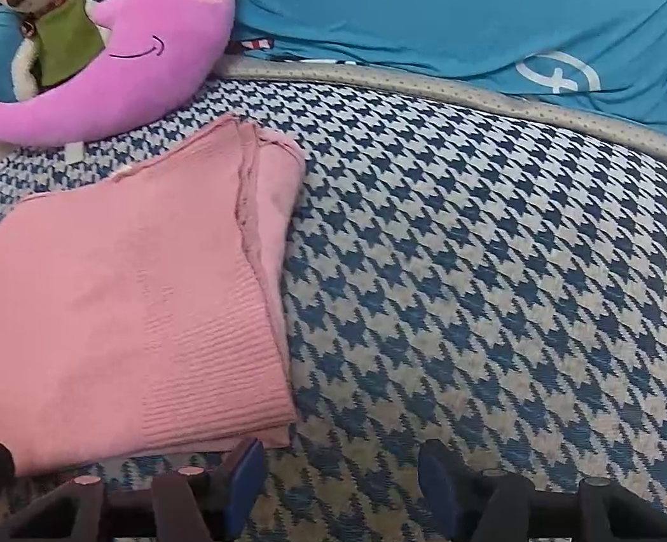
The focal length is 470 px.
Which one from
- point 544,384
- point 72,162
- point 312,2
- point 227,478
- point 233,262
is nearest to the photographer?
point 227,478

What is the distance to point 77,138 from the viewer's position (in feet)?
1.263

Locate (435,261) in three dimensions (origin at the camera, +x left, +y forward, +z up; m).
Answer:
(-0.056, 0.255, 0.006)

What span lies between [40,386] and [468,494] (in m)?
0.218

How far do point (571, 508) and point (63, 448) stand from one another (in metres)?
0.205

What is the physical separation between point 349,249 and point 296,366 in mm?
81

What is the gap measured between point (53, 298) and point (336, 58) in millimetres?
354

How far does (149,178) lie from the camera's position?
11.17 inches

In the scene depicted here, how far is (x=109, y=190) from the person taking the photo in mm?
288

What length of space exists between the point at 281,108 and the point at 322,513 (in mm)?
332

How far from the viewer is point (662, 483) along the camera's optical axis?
15.5cm

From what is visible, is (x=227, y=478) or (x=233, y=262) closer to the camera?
(x=227, y=478)

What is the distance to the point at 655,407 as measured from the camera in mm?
180

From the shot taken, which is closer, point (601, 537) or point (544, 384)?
point (601, 537)

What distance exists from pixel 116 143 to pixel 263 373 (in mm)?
307

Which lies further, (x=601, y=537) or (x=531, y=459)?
(x=531, y=459)

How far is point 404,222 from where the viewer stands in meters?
0.280

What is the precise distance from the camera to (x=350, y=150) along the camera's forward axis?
1.106 ft

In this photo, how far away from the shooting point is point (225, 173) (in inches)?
10.29

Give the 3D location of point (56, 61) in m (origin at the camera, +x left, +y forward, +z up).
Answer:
(0.327, 0.451, 0.262)

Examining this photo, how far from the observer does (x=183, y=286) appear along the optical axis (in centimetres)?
22.7

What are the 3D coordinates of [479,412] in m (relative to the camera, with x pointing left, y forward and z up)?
(-0.065, 0.192, -0.061)

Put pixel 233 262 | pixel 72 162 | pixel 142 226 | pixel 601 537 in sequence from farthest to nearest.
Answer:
1. pixel 72 162
2. pixel 142 226
3. pixel 233 262
4. pixel 601 537
